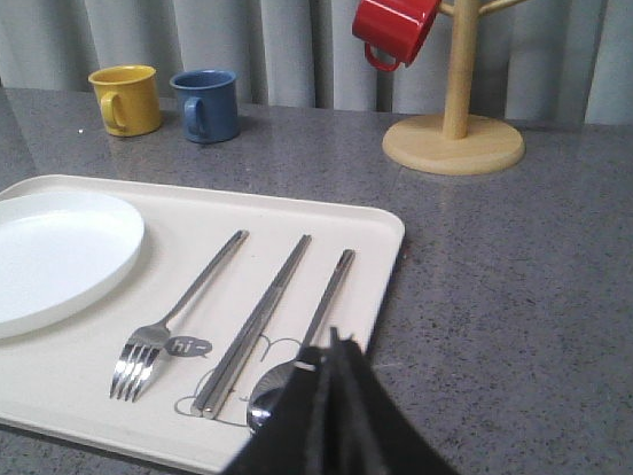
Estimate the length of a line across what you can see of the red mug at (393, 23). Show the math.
Actual size ≈ 7.1 cm
Edge pixels: (357, 7), (424, 38)
Apparent size = √((424 - 357)² + (38 - 7)²) = 74 px
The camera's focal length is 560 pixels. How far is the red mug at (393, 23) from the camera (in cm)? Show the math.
Distance from the camera = focal length × actual size / apparent size = 560 × 7.1 / 74 = 53.7 cm
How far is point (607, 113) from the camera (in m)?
0.654
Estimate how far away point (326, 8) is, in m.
0.695
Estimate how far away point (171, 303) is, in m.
0.395
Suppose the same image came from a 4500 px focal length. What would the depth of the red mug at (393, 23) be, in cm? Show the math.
Distance from the camera = focal length × actual size / apparent size = 4500 × 7.1 / 74 = 431.8 cm
